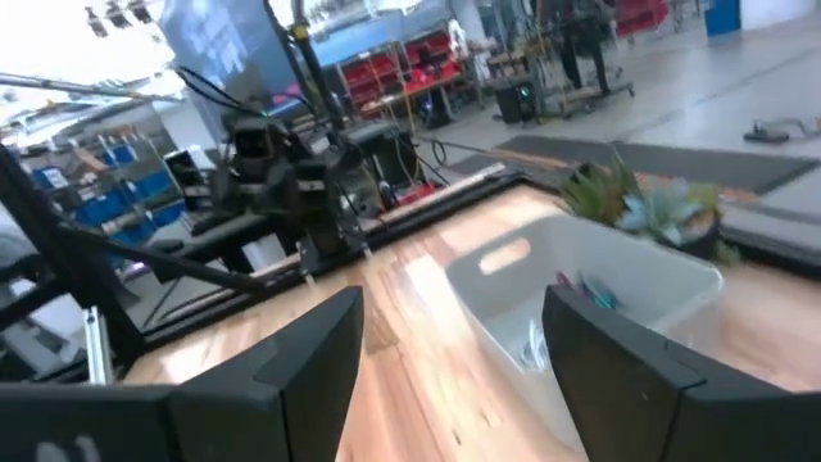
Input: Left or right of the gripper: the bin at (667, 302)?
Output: Right.
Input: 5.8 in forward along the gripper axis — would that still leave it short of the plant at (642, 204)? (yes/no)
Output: Yes.
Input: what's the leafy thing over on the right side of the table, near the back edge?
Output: some succulent plants in a dark pot
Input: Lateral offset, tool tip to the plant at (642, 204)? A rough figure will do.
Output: Right 7 in.
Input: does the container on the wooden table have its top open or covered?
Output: its top is open, so you can see inside.
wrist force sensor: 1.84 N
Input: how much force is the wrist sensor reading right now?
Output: the wrist force sensor is reading 1.84 N.
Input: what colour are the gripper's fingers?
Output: black
